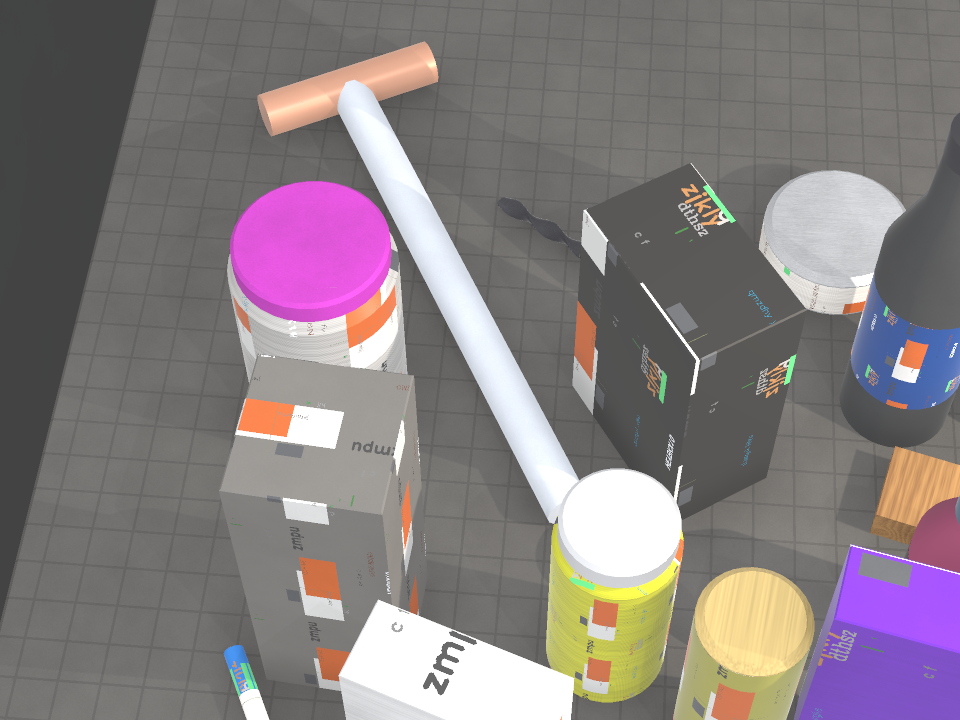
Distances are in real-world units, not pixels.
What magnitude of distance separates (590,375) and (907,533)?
18.8 centimetres

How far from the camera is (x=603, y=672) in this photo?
902 millimetres

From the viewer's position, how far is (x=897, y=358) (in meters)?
0.954

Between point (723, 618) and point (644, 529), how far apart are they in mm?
53

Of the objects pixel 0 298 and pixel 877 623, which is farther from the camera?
pixel 0 298

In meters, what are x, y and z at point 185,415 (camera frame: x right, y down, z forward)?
(-0.165, 0.031, 1.035)

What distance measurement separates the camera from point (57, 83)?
1.579 m

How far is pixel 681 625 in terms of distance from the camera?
962mm

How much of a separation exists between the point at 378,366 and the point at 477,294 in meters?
0.113

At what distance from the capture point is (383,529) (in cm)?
78.7

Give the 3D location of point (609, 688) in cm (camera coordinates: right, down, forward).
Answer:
(6.4, 16.3, 91.8)

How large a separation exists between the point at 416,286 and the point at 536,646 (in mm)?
239

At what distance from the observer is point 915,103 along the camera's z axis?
3.800 ft

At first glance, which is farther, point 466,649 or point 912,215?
point 912,215

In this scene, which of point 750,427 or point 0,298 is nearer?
point 750,427

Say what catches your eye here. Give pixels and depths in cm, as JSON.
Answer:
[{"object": "hammer", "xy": [430, 245], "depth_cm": 106.8}]

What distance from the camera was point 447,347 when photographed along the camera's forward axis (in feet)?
3.475

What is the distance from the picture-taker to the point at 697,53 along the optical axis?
1.183m
